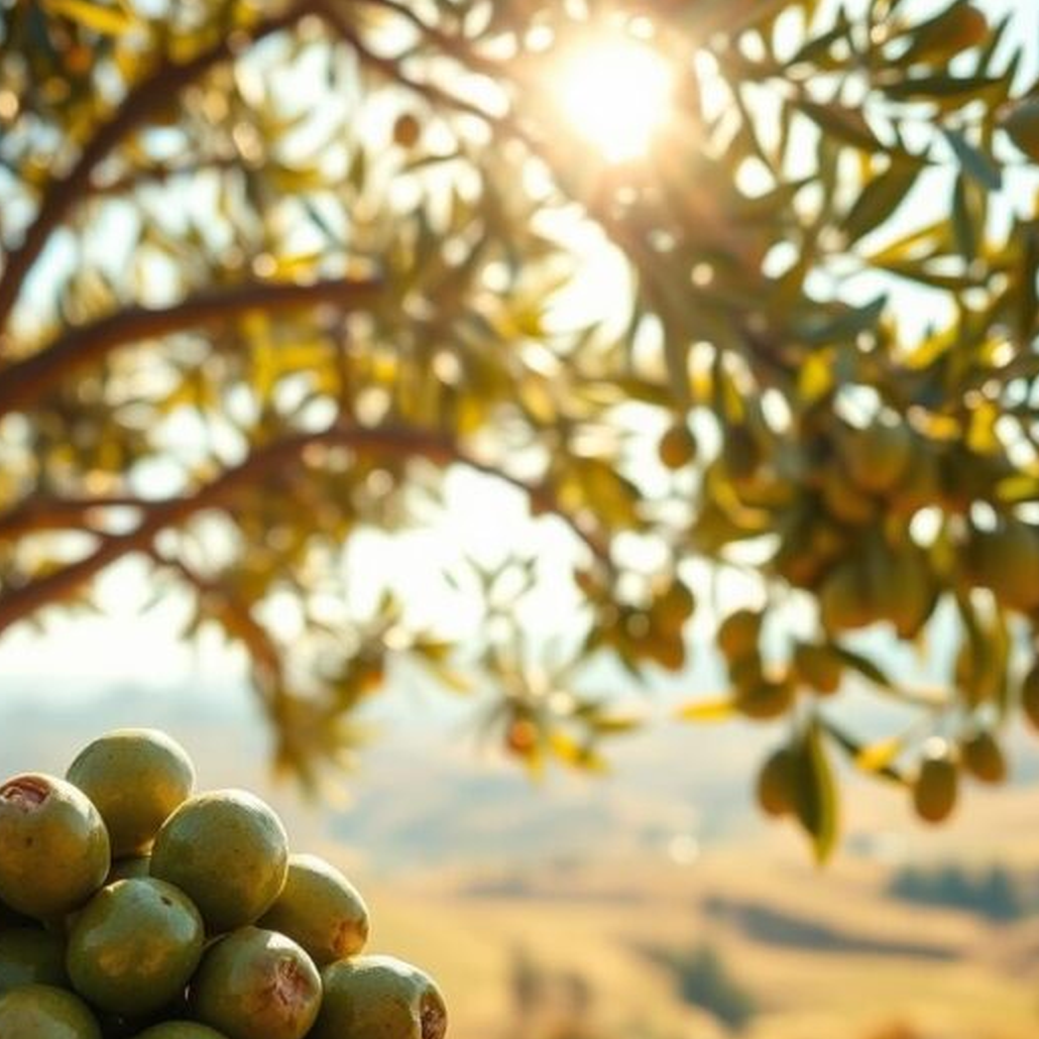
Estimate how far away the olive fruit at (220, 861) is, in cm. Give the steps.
Edge pixels: (175, 810), (274, 903)
Actual size ≈ 2.1 cm
Size in pixels = √((274 - 175)² + (903 - 810)²) = 136 px
Focal length ≈ 1360 px
Depth = focal length × actual size / size in pixels = 1360 × 2.1 / 136 = 21.0 cm
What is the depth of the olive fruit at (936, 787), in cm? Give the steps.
Edge pixels: (936, 757), (936, 825)
Actual size ≈ 2.7 cm
Size in pixels = 825 - 757 = 68 px
Depth = focal length × actual size / size in pixels = 1360 × 2.7 / 68 = 54.0 cm
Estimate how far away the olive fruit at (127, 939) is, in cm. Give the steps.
Edge pixels: (136, 877), (135, 1019)
Actual size ≈ 2.0 cm
Size in pixels = √((136 - 135)² + (1019 - 877)²) = 142 px
Depth = focal length × actual size / size in pixels = 1360 × 2.0 / 142 = 19.2 cm
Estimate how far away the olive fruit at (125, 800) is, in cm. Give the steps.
Edge pixels: (92, 740), (153, 840)
Actual size ≈ 2.0 cm
Size in pixels = √((153 - 92)² + (840 - 740)²) = 117 px
Depth = focal length × actual size / size in pixels = 1360 × 2.0 / 117 = 23.2 cm
